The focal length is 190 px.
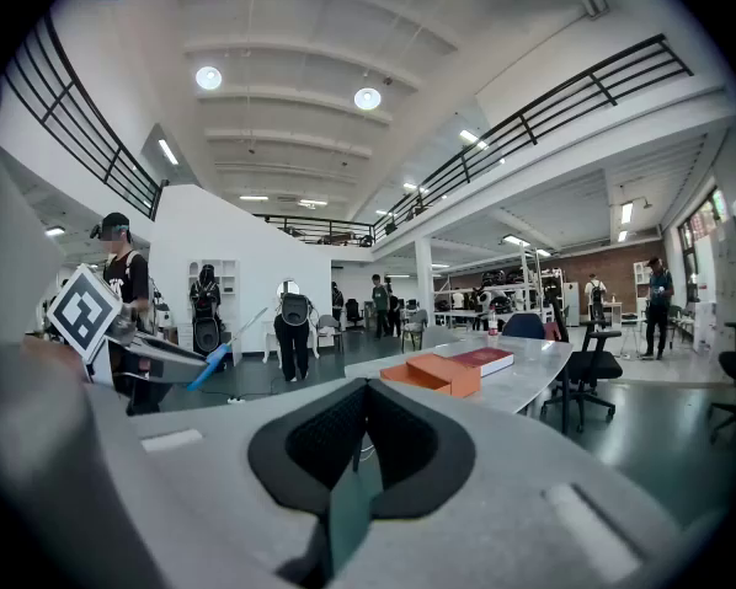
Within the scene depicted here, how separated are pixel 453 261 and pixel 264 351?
18.531 ft

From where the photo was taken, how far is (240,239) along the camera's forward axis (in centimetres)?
325.7

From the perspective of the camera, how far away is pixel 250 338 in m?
3.254

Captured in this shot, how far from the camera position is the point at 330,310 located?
13.280 feet

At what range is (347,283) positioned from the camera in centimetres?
598.1

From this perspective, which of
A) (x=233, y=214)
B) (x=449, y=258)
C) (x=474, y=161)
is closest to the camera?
(x=474, y=161)

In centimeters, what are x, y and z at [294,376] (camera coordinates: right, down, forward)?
(-100.9, 114.3, 237.2)

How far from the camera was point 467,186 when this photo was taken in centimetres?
255.0

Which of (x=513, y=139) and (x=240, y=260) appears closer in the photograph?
(x=513, y=139)

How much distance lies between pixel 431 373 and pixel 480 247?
226.04 inches

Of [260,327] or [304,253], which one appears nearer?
[260,327]

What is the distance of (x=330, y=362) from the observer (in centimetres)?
318.3

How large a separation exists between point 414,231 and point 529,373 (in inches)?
156.73

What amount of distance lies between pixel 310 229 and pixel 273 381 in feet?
15.612

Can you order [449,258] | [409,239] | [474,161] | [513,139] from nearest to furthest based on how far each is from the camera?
[513,139], [474,161], [409,239], [449,258]

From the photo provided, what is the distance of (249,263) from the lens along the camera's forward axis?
3338mm

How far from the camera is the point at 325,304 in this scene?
4.007 meters

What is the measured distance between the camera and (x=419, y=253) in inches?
156.51

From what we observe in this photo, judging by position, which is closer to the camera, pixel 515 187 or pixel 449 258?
pixel 515 187

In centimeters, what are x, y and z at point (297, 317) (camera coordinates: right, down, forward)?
(-85.6, 28.6, 217.2)

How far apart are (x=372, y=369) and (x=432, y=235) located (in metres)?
3.617

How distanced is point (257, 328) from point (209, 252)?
1.762 metres

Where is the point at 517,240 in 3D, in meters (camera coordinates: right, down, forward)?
(3.443, -1.224, 3.490)
